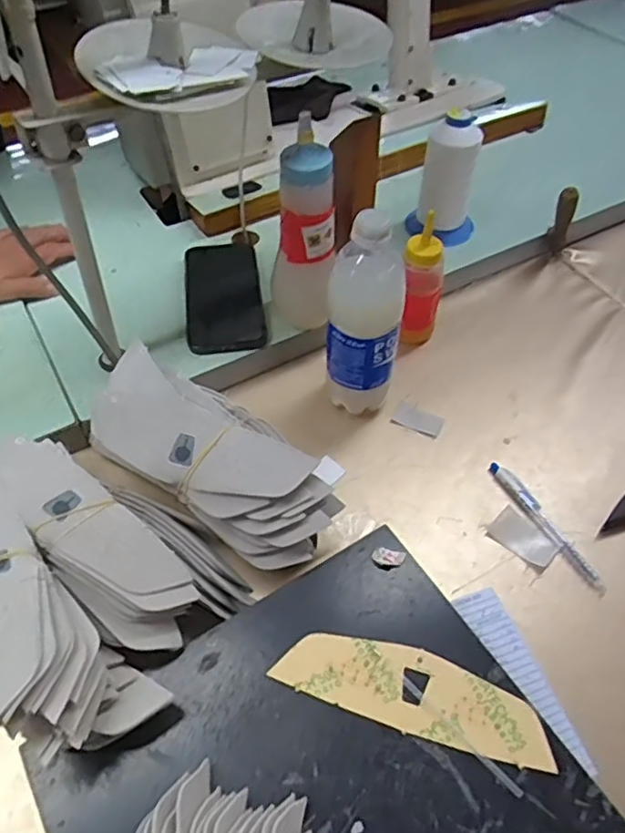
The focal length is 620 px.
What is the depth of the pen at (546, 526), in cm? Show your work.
Opposite edges: (491, 463), (604, 590)
True size across the line of sight ≈ 14.8 cm
Size in pixels = √((604 − 491)² + (590 − 463)²) = 170 px
Distance from the camera = focal length × true size ÷ size in pixels = 620 × 14.8 ÷ 170 = 54.0 cm
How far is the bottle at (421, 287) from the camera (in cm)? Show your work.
Opposite edges: (428, 213), (422, 344)
True size across the line of sight ≈ 13.5 cm
Size in pixels = √((428 − 422)² + (344 − 213)²) = 131 px
Distance from the camera = focal length × true size ÷ size in pixels = 620 × 13.5 ÷ 131 = 63.9 cm
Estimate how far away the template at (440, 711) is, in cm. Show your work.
Opposite edges: (275, 663), (558, 773)
True size across the line of sight ≈ 21.0 cm
Size in pixels = √((558 − 275)² + (773 − 663)²) = 304 px
Distance from the camera = focal length × true size ÷ size in pixels = 620 × 21.0 ÷ 304 = 42.8 cm
